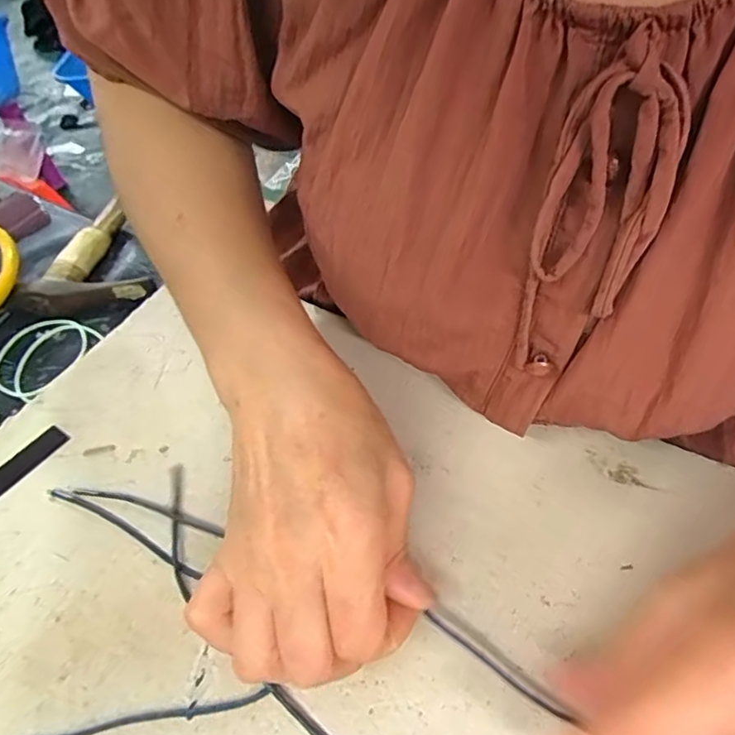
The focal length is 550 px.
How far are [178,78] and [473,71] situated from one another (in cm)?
13.4

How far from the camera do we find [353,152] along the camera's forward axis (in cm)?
21.0

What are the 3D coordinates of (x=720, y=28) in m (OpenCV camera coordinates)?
(0.094, -0.090, 0.139)

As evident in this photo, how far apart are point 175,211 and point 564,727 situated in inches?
10.86

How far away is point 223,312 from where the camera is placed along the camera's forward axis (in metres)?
0.248

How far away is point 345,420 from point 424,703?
0.396 feet

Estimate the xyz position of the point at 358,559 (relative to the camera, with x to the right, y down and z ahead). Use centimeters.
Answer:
(-0.2, 6.6, 18.9)

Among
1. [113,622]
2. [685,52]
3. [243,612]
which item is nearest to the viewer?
[685,52]

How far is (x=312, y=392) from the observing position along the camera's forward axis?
0.717 ft

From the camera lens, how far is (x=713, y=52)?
0.142 metres

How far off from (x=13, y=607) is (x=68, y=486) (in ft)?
0.200

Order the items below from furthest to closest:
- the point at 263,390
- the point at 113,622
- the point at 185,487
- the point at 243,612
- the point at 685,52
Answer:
the point at 185,487 → the point at 113,622 → the point at 263,390 → the point at 243,612 → the point at 685,52

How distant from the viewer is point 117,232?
0.492m

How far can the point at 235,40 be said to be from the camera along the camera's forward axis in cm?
22.8

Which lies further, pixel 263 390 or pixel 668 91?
pixel 263 390

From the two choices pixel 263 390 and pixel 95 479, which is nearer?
pixel 263 390

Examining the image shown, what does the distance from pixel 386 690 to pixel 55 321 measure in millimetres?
348

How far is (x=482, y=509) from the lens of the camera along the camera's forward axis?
26.7cm

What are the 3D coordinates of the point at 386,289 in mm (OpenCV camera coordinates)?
(9, -33, 234)

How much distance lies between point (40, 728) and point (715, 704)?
25.4 centimetres

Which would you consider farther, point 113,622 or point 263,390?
point 113,622

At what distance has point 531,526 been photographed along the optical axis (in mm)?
257

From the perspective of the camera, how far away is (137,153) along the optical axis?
29.6cm
